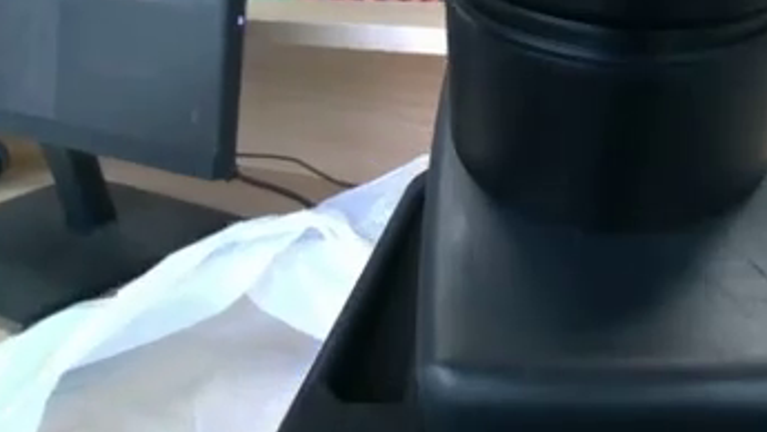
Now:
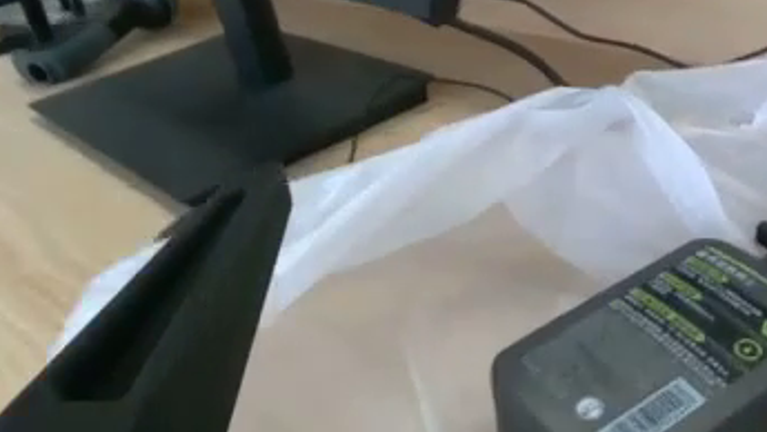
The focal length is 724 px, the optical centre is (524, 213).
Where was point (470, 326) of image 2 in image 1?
[234, 387]
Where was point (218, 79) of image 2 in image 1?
[47, 222]
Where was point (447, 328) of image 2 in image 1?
[219, 389]
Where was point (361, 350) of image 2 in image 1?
[155, 408]
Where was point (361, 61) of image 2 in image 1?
[174, 203]
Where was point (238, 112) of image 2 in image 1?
[65, 249]
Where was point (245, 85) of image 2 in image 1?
[72, 227]
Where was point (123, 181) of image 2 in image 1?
out of view
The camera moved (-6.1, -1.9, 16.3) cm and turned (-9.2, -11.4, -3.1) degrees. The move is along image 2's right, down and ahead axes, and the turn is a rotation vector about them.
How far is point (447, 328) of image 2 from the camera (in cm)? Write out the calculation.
Same point in image 1: (219, 389)
Lens distortion: small
With the camera's turn undone = (219, 389) rotated by (9.2, 11.4, 3.1) degrees = (377, 251)
Disparity in y = 251 - 328 = -77 px
Pixels from centre = 251 - 213 = 38 px
Depth = (focal length · move down - pixels from centre · move ahead) / disparity = (724 · (-1.9) - 38 · 16.3) / (-77) = (-1375.6 - 619.4) / (-77) = -1995 / (-77) = 25.9 cm
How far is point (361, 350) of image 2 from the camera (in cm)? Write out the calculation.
Same point in image 1: (155, 408)
Lens distortion: small
With the camera's turn undone = (155, 408) rotated by (9.2, 11.4, 3.1) degrees = (323, 263)
Disparity in y = 263 - 350 = -87 px
Pixels from centre = 263 - 213 = 50 px
Depth = (focal length · move down - pixels from centre · move ahead) / disparity = (724 · (-1.9) - 50 · 16.3) / (-87) = (-1375.6 - 815) / (-87) = -2190.6 / (-87) = 25.2 cm
